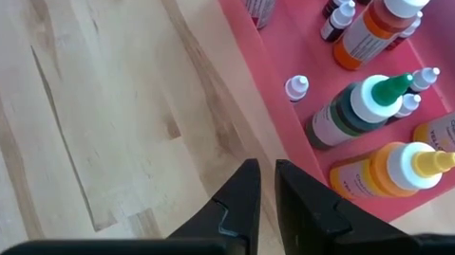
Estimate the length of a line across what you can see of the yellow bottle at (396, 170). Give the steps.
Actual size: about 3.4 cm
Edge pixels: (395, 142), (397, 196)
Size in pixels = sqrt((397 - 395)^2 + (196 - 142)^2) = 54 px
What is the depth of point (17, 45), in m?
0.26
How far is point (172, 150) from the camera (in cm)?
25.6
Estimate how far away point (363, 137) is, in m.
0.28
